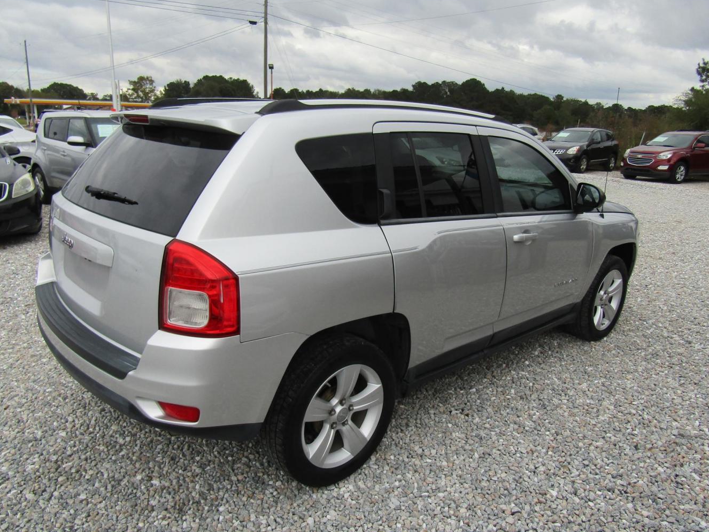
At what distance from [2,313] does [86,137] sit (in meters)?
5.36

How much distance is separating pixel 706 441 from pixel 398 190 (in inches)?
93.0

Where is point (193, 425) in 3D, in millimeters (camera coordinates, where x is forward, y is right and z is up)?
(2070, -638, -633)

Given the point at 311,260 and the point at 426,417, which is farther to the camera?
the point at 426,417

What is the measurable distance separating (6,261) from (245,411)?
526 centimetres

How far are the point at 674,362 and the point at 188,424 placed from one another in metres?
3.76

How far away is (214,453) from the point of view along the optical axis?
2.76 meters

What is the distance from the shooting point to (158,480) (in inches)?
99.2

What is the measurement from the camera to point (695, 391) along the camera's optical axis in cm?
367

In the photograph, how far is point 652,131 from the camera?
90.9 feet

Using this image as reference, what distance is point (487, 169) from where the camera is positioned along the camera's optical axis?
3.15 meters

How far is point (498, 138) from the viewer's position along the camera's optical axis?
3.29 m

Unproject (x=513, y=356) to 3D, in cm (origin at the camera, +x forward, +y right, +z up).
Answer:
(406, 123, -70)

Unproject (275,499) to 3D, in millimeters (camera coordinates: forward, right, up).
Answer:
(2449, -373, -1096)

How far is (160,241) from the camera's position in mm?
2036

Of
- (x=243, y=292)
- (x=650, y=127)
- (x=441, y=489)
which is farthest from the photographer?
(x=650, y=127)

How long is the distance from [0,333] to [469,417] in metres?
3.60

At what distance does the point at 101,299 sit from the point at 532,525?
85.3 inches

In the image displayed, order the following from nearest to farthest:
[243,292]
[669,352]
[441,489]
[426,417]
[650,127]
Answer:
[243,292], [441,489], [426,417], [669,352], [650,127]

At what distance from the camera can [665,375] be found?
388cm

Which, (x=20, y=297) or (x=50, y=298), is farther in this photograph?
(x=20, y=297)

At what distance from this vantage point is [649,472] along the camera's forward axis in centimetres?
276

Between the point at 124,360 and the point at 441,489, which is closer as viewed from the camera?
the point at 124,360
